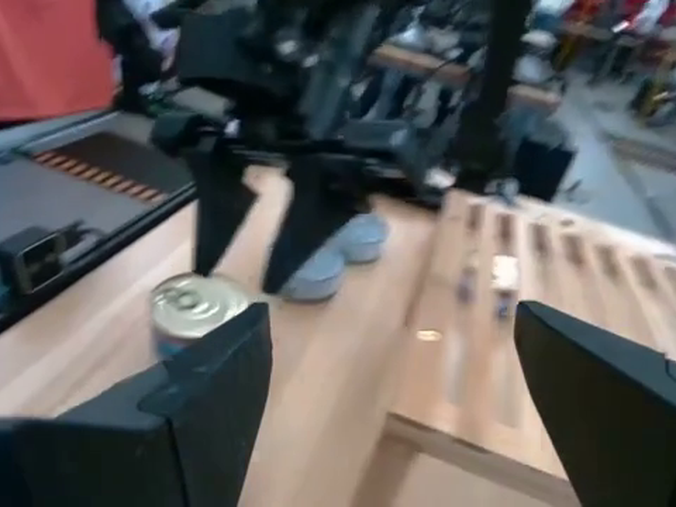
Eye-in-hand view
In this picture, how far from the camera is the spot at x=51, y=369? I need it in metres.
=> approx. 0.369 meters
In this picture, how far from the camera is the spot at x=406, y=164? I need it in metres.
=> approx. 0.232 meters
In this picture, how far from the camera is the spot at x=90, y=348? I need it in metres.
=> approx. 0.394 meters
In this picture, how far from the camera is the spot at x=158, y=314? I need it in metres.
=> approx. 0.392 meters
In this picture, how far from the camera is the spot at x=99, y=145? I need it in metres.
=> approx. 2.888 meters
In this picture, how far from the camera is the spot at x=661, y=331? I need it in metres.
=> approx. 0.300 meters
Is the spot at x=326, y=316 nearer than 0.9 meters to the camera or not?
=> yes
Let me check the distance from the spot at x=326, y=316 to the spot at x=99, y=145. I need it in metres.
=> approx. 2.921 meters
